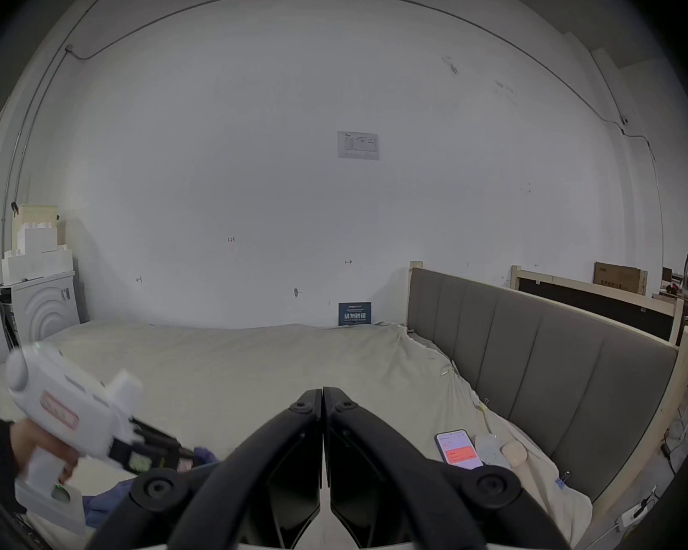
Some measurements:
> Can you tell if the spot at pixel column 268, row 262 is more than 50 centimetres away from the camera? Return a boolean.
True
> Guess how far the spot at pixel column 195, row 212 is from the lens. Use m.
1.07 metres.
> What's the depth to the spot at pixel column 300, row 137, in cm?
110 centimetres.
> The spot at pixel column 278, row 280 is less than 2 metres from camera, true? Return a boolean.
True
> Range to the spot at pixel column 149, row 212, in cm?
102 centimetres.
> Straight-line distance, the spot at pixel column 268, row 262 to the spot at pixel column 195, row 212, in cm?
50 centimetres.
